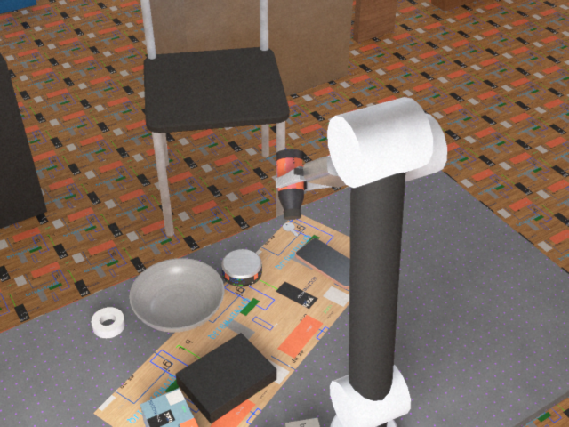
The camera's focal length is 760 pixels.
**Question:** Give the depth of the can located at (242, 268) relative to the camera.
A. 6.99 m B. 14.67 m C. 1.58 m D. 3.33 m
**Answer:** C.

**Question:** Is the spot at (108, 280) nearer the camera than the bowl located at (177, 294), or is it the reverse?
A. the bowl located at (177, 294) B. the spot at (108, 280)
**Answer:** A.

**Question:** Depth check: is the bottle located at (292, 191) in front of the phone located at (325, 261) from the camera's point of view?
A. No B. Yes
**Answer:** B.

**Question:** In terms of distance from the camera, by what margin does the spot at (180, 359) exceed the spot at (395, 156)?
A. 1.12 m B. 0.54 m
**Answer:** B.

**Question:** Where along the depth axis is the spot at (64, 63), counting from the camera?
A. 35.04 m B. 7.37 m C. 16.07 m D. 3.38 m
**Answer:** D.

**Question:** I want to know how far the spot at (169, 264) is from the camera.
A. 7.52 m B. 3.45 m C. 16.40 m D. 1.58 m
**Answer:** D.

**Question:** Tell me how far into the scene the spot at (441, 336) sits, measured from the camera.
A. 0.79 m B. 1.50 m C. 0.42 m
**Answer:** B.

